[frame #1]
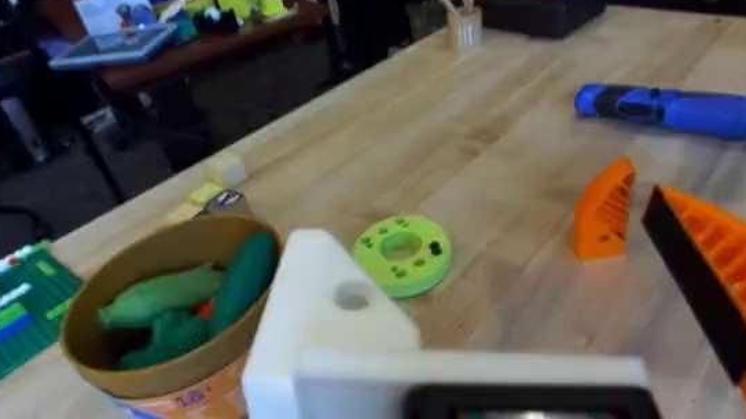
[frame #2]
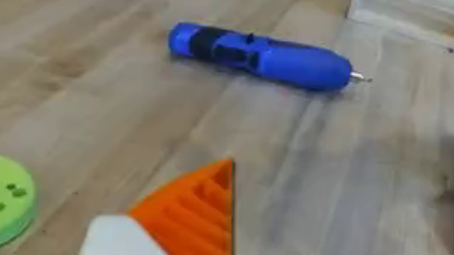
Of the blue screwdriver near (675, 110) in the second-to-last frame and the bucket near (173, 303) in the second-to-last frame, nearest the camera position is the bucket.
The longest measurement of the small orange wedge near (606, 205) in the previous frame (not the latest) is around 86 millimetres.
